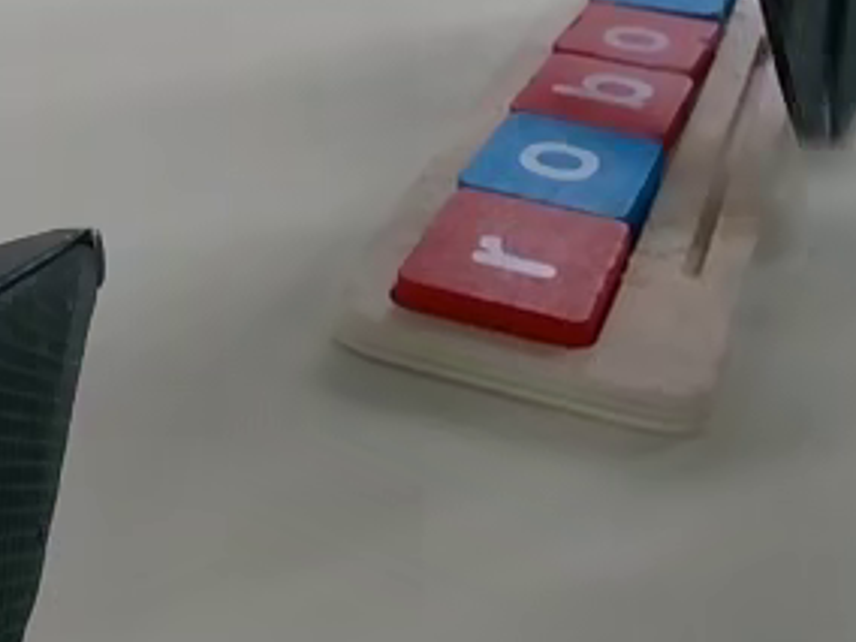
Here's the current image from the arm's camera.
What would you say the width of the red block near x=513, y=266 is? about 3.2 centimetres
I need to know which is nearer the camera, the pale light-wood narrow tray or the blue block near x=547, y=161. the pale light-wood narrow tray
